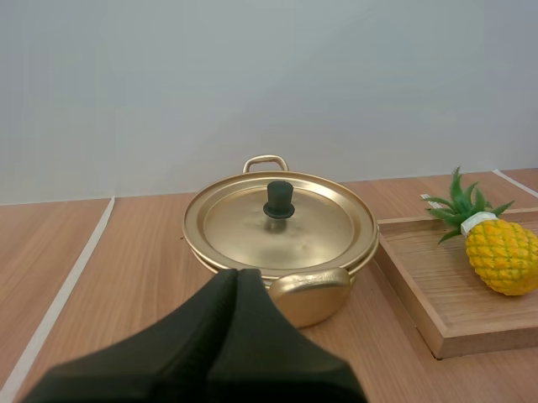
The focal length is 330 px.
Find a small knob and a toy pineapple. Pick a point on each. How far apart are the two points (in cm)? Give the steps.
Small knob: pixel (279, 207), depth ≈ 28.4 cm
Toy pineapple: pixel (501, 249), depth ≈ 27.8 cm
Offset across the image ≈ 19.4 cm
Depth offset = 28.4 - 27.8 = 0.6 cm
Straight-line distance = sqrt(offset across the image^2 + depth offset^2) = sqrt(19.4^2 + 0.6^2) = 19.4 cm
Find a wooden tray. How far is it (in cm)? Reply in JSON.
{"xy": [462, 318], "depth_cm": 27.5}
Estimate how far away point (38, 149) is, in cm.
43.6
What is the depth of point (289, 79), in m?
0.433
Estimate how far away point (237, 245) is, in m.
0.259
